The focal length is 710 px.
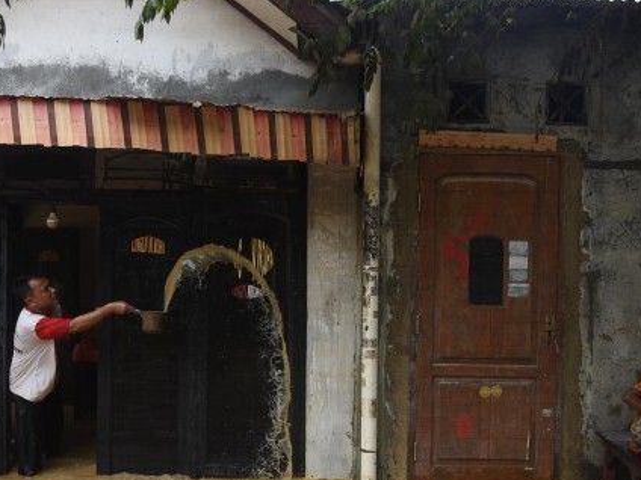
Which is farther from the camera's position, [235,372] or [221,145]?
[235,372]

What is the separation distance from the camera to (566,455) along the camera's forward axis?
5.68m

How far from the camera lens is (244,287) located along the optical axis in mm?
6041

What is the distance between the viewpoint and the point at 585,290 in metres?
5.73

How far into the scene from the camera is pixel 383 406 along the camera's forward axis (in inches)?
223

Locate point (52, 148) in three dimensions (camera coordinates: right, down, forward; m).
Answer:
(-2.30, -0.78, 6.27)

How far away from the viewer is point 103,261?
20.2ft

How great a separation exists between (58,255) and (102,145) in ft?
12.7

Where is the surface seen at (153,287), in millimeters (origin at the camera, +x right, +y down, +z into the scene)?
(-1419, 413, 6121)

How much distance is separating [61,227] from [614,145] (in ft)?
22.0

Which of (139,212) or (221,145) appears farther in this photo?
(139,212)

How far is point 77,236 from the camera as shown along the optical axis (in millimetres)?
8785

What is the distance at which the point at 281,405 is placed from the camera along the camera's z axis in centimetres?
599

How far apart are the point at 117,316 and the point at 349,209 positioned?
86.6 inches

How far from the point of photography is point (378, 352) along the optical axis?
5599 millimetres

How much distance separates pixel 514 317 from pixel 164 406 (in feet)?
10.1

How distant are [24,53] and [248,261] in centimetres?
255

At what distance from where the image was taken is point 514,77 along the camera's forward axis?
19.0 ft

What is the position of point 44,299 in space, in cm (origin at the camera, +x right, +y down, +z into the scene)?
(-231, 51, 605)

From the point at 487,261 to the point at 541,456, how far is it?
1.66 metres
